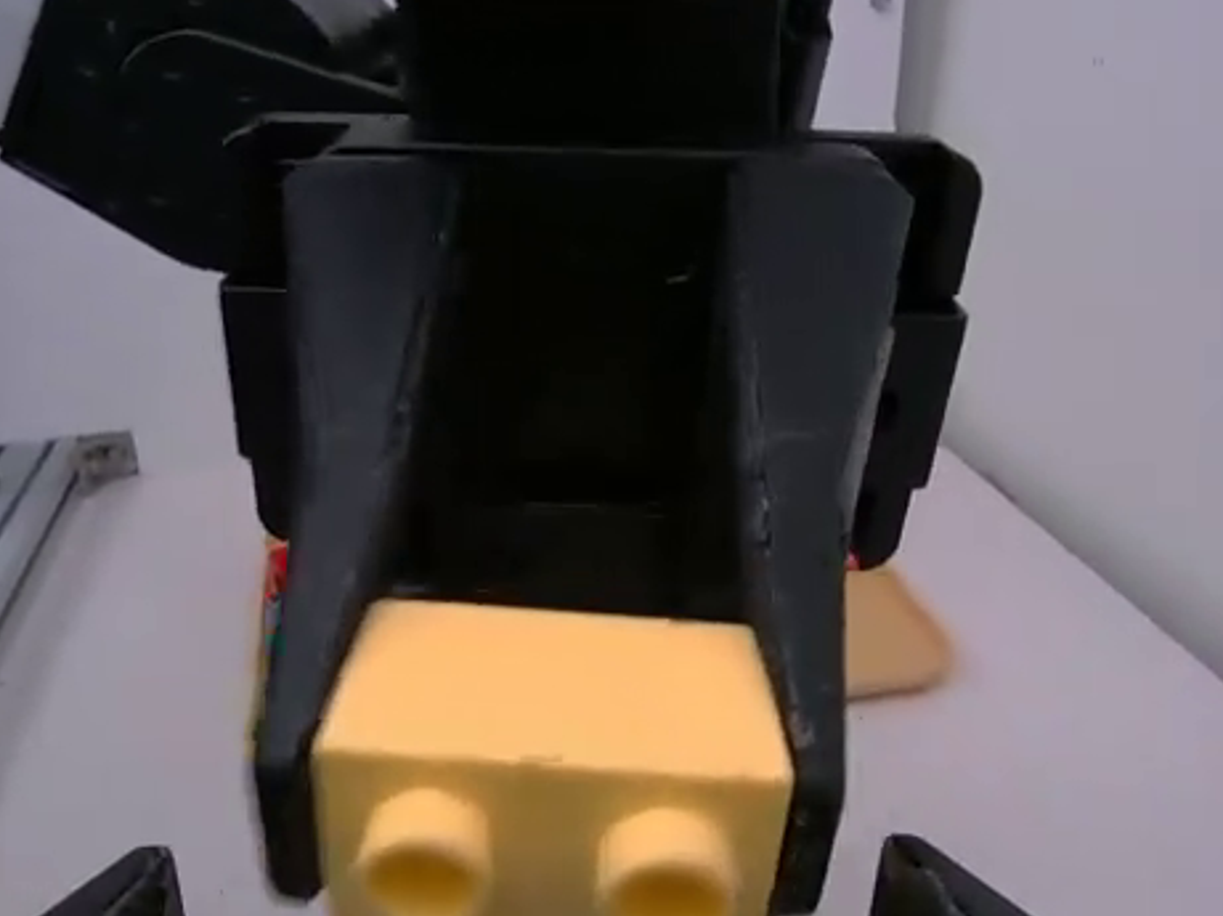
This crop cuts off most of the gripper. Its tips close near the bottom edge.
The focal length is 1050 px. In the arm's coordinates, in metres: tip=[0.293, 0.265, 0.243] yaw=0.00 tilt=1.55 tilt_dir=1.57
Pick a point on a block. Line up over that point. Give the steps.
Block: at (553, 792)
Going straight down, the gripper lands at: (530, 901)
Error right in the picture ≈ 0.003 m
Error up in the picture ≈ -0.017 m (as if seen from straight overhead; perspective puts the point's pixel above the landing spot)
Picture right, in the arm's axes = (cos(yaw), sin(yaw)) = (cos(0.00), sin(0.00)) = (1.000, 0.000)
Picture up, in the arm's axes = (-sin(yaw), cos(yaw)) = (0.000, 1.000)
Move = error right × picture right + error up × picture up = 0.003 × (1.000, 0.000) + (-0.017) × (0.000, 1.000) = (0.003, -0.017) m
Goal = tip + move = (0.293, 0.265) + (0.003, -0.017) = (0.296, 0.248) m
Length of the move = √(0.003² + (-0.017)²) = 0.017 m
Lined up before moving (within 0.02 m)? 0.017 < 0.02, so yes
